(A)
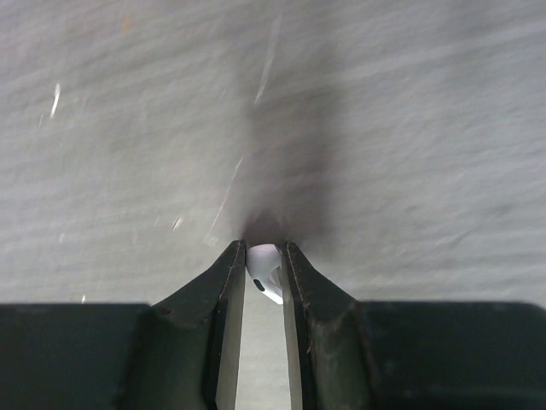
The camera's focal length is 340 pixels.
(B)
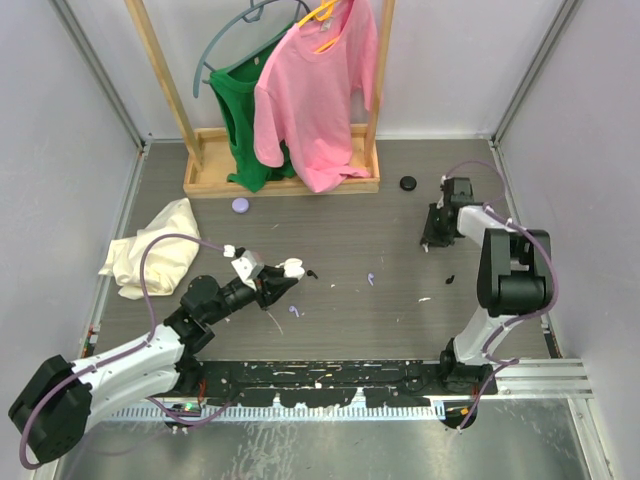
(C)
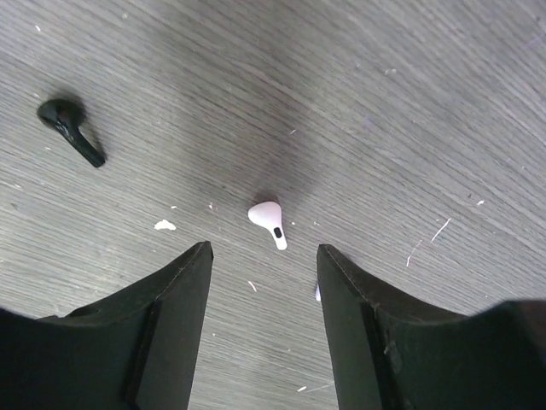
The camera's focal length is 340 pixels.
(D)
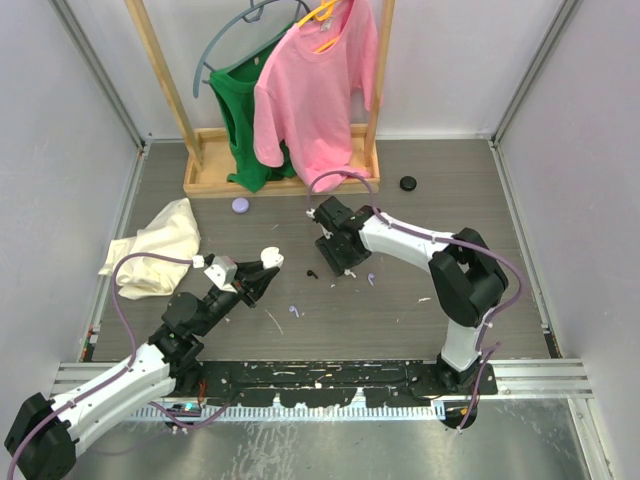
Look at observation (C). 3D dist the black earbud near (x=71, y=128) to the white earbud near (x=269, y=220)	9.3 centimetres
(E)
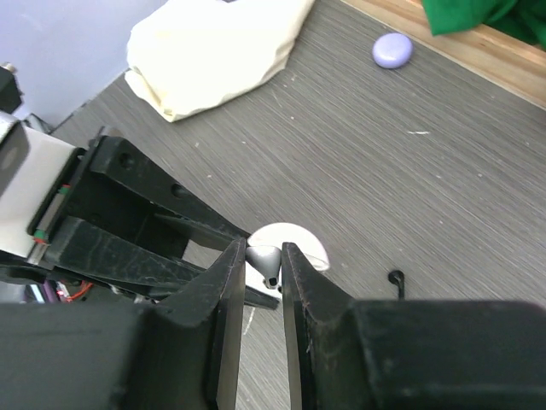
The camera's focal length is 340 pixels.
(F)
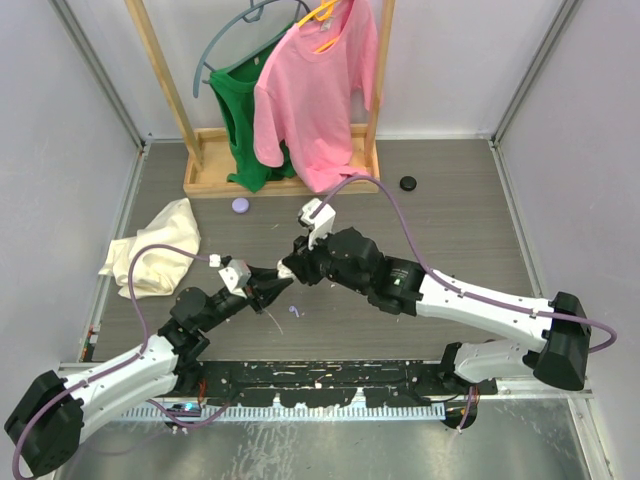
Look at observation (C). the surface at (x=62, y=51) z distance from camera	12.8 centimetres
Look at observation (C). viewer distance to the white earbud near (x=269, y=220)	16.3 centimetres
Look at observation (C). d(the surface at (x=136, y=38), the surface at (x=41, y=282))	14.8 centimetres
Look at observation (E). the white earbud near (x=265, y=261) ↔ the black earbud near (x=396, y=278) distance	23.1 centimetres
